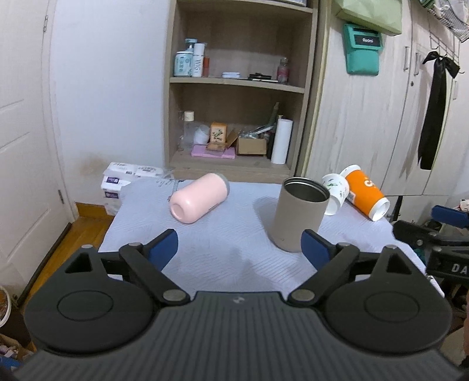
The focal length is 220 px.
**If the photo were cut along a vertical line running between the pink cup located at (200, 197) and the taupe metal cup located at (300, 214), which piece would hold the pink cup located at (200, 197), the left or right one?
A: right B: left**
B

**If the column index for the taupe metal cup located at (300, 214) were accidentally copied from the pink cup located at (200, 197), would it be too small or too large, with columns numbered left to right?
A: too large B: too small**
B

